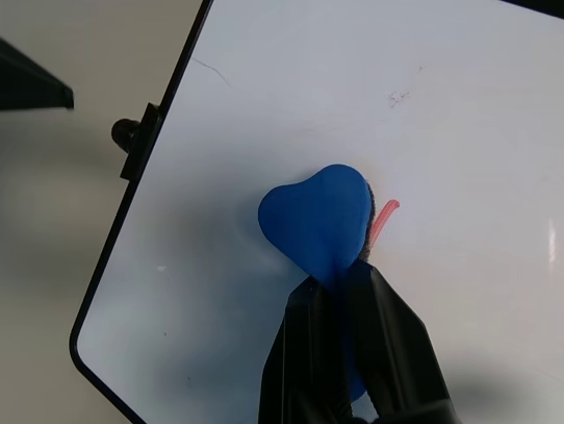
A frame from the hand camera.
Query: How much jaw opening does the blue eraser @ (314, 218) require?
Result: Approx. 32 millimetres.
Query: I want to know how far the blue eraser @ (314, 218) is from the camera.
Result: Approx. 127 millimetres.
